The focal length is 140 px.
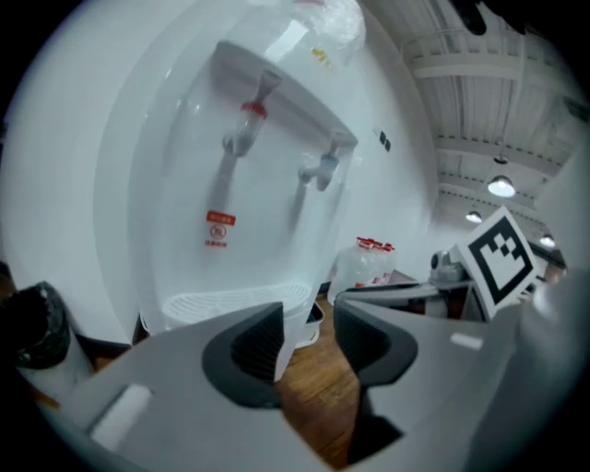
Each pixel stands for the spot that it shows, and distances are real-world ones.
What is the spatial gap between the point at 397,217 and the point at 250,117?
6.085 ft

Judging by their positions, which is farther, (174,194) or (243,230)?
(243,230)

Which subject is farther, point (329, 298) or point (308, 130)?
point (329, 298)

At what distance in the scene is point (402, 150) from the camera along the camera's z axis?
46.50 inches

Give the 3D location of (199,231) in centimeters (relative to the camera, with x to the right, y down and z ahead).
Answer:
(-11.3, -0.2, 14.0)

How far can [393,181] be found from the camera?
1179 millimetres

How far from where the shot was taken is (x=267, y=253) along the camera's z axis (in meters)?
0.20

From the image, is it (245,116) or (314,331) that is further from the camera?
(314,331)

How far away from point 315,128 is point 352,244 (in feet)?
3.17

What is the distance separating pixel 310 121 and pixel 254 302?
26.7 cm

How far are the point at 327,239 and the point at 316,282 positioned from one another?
0.291ft

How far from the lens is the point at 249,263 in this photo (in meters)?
0.19

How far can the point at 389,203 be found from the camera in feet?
4.04

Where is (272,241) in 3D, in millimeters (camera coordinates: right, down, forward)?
(-38, 12, 203)

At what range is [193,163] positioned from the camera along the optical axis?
0.11m

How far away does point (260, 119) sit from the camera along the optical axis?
0.320 ft

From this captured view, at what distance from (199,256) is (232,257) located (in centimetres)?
4.2

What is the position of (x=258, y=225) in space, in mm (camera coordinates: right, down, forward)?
(-53, -12, 183)

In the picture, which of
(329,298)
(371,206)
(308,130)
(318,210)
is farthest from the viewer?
(371,206)

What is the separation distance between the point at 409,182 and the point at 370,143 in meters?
1.14

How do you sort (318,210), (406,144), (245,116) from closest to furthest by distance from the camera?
(245,116), (318,210), (406,144)

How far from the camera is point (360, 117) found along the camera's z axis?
181mm

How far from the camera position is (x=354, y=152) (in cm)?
21.1
